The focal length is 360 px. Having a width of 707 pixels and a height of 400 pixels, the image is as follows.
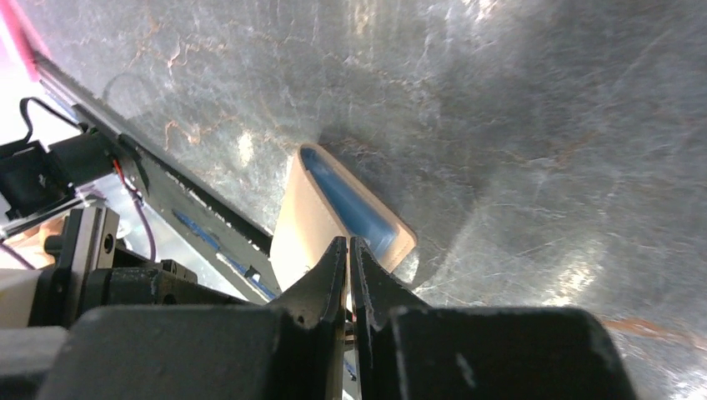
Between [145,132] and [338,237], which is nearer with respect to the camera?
[338,237]

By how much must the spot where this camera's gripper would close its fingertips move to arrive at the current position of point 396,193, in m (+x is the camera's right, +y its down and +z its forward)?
(0.022, -0.021, 0.023)

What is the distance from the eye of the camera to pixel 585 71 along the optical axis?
9.8 centimetres

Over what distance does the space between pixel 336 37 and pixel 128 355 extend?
14.6 cm

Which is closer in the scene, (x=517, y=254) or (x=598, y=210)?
(x=598, y=210)

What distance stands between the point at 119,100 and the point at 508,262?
43.1 cm

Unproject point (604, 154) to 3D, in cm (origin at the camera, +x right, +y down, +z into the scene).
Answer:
(7.4, -1.4, 10.5)

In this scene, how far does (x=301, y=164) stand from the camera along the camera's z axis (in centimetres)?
18.2

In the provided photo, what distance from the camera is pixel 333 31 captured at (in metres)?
0.150

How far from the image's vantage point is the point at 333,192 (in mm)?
185

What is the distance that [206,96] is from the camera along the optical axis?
254 millimetres

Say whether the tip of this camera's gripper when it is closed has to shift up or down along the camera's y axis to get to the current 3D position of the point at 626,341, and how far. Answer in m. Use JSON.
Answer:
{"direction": "down", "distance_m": 0.033}

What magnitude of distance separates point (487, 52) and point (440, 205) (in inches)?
2.59

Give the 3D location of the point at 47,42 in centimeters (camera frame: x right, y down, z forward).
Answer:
(-41.2, -21.5, 48.4)

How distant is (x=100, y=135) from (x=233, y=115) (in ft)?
1.150

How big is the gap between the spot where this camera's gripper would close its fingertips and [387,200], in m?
0.039

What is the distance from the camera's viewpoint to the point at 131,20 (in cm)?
27.7

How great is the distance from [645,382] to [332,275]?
128 mm

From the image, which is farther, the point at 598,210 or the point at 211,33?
the point at 211,33

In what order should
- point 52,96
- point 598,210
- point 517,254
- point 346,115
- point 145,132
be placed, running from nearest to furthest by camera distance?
point 598,210, point 517,254, point 346,115, point 145,132, point 52,96

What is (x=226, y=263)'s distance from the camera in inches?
15.57

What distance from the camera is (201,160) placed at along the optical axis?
0.319 metres

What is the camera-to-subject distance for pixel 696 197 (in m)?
0.095

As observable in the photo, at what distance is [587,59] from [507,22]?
25 millimetres

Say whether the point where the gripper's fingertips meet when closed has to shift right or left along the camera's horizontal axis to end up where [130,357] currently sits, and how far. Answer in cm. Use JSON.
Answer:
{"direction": "left", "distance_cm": 1.8}

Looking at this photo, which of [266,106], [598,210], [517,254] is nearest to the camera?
[598,210]

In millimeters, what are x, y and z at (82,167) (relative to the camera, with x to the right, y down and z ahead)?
(-351, -44, 466)
